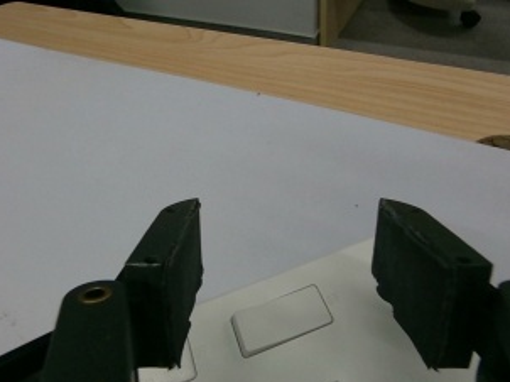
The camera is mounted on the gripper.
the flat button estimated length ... 29 mm
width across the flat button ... 13 mm
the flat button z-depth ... 113 mm
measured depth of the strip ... 101 mm
